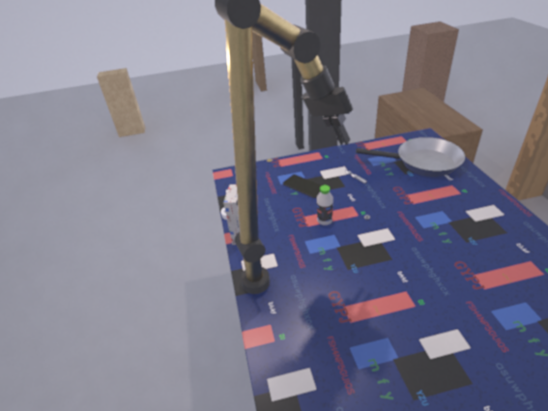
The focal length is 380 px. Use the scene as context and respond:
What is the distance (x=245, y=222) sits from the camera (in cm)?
93.9

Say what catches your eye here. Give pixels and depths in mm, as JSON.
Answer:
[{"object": "pan", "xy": [425, 156], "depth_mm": 1547}, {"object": "phone", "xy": [302, 186], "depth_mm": 1448}, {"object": "bottle", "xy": [325, 206], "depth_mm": 1235}]

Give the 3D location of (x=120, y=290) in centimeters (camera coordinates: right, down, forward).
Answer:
(-93.4, 51.6, 232.1)

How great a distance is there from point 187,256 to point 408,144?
1.567 m

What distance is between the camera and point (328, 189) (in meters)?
1.216

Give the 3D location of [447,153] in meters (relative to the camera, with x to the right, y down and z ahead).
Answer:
(0.698, -0.210, 1.539)

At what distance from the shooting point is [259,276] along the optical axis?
1069mm

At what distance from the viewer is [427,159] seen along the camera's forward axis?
60.23 inches

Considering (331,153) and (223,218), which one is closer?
(223,218)

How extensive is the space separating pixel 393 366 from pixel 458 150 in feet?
3.115

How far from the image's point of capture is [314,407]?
2.762 feet

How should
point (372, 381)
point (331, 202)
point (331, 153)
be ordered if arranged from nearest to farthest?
point (372, 381) → point (331, 202) → point (331, 153)

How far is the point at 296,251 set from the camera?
3.941 feet

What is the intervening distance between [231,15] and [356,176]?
93.7cm

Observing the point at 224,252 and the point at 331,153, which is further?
the point at 224,252

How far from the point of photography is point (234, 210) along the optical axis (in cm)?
114.8

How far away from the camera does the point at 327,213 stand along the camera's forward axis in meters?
1.253

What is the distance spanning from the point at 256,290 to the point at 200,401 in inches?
39.88
